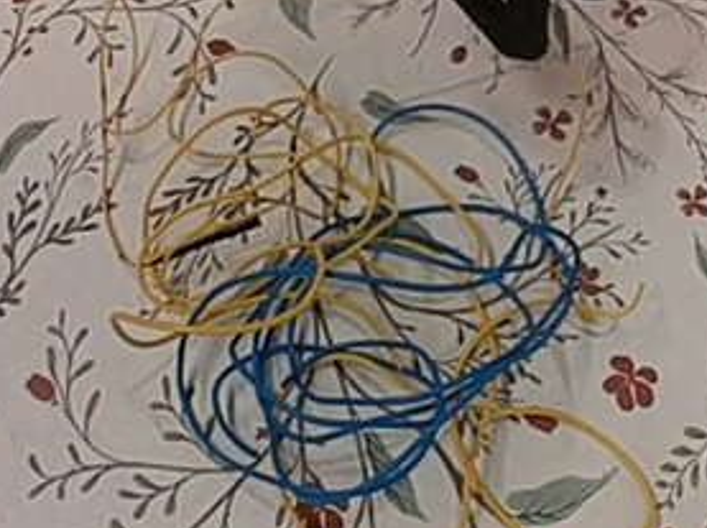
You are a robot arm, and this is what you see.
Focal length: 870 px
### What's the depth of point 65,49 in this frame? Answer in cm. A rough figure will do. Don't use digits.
Thirty-one centimetres

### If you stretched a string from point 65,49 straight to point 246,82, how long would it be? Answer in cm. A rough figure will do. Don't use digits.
Seven centimetres

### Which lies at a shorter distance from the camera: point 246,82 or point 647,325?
Point 647,325

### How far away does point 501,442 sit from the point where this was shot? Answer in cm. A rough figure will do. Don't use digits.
Twenty-four centimetres

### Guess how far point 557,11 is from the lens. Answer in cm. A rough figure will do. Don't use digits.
Thirty-one centimetres

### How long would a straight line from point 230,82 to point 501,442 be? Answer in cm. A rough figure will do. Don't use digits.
Fifteen centimetres

